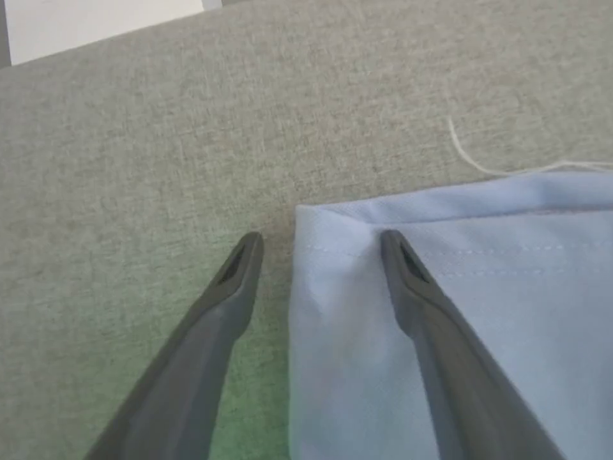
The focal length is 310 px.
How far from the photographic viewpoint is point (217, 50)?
0.12 meters

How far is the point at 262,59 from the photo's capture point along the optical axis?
11.4 centimetres

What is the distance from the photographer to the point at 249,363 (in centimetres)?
10.0

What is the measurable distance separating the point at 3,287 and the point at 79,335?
33 mm

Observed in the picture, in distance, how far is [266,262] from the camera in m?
0.10

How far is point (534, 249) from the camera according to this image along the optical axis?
101 millimetres

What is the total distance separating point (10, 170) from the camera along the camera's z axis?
111 millimetres

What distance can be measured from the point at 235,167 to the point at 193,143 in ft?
0.06

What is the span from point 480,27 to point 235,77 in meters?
0.10

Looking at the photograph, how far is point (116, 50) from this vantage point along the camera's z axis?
0.12 m

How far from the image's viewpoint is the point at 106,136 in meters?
0.11

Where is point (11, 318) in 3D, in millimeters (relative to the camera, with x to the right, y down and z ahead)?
(-99, 30, 103)

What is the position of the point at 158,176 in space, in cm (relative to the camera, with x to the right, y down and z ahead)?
(-5.2, -1.9, 11.0)

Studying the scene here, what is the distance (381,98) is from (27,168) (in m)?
0.13

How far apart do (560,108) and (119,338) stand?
17.5cm

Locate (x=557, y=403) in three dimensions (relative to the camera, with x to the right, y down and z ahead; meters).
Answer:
(0.082, 0.057, 0.099)

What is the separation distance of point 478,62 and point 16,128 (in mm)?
175

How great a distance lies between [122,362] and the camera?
0.10 metres
